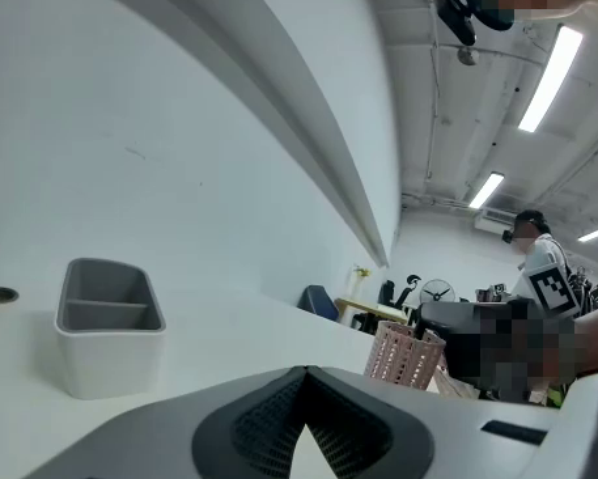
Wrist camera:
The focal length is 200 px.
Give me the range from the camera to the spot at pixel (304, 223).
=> 101.5 cm or so.
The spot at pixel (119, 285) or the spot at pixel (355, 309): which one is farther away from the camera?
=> The spot at pixel (355, 309), by depth.
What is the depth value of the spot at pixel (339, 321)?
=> It's about 192.9 cm away.
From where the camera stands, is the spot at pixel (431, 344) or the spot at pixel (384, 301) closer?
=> The spot at pixel (431, 344) is closest.
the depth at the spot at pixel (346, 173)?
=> About 115.2 cm.
